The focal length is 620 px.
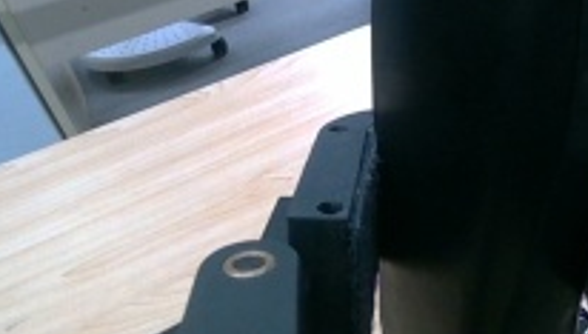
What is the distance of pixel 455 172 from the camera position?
7.8 cm

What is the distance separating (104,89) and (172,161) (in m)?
1.632

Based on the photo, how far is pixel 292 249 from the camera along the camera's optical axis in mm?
76

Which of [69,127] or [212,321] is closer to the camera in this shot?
[212,321]

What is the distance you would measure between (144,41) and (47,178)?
1540 millimetres

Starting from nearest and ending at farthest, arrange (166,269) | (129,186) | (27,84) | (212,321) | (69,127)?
(212,321)
(166,269)
(129,186)
(27,84)
(69,127)

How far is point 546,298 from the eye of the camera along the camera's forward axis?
0.078 meters

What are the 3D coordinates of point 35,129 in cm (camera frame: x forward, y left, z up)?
(150.9, 56.6, 8.7)

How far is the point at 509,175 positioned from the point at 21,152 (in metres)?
1.579

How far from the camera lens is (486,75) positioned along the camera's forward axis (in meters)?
0.070

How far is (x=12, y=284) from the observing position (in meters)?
0.442

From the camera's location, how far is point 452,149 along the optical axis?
7.8cm

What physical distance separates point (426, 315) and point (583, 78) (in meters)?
0.043

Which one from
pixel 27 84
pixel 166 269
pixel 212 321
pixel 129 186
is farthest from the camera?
pixel 27 84

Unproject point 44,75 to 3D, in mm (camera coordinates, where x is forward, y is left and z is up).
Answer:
(1498, 548, 208)

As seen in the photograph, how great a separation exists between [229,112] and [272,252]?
18.78 inches

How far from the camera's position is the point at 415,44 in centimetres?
8.1

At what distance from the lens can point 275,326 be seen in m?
0.063

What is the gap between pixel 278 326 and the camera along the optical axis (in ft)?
0.208

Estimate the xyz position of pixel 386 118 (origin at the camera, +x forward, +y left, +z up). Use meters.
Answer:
(0.092, -0.014, 0.007)

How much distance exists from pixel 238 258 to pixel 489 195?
31 millimetres

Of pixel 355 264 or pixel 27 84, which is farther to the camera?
pixel 27 84

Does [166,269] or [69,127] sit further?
[69,127]
